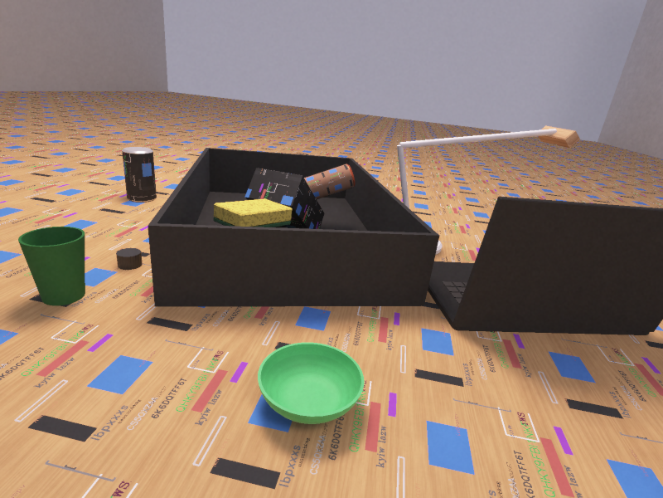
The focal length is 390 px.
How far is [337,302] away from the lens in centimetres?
59.1

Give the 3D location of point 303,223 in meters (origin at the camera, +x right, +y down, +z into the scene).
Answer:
(-0.053, -0.048, 0.749)

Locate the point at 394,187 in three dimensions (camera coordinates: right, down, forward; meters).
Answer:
(0.216, -0.210, 1.352)

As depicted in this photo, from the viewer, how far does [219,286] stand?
0.548 m

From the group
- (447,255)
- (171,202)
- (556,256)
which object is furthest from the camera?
(447,255)

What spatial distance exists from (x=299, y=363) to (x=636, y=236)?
1.493 ft

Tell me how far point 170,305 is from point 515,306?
0.483 metres

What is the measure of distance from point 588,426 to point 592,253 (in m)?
0.215

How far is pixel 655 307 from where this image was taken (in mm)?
573

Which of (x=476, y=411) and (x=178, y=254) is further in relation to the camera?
(x=178, y=254)

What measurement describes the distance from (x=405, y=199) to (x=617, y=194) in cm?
135.0

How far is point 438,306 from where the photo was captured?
61.7 centimetres

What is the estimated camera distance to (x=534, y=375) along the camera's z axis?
1.602 ft

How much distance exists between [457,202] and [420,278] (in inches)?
29.04

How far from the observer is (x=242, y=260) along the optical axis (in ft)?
1.765

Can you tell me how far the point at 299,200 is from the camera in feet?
2.307

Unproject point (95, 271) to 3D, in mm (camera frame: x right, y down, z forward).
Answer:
(-372, 36, 617)

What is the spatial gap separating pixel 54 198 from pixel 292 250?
70.2cm

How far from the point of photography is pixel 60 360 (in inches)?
16.94

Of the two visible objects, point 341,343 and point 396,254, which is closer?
point 341,343

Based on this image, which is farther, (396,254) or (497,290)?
(396,254)

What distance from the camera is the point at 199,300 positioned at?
1.810ft

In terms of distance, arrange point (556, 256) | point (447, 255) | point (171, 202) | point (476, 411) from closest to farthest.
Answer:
point (476, 411), point (556, 256), point (171, 202), point (447, 255)
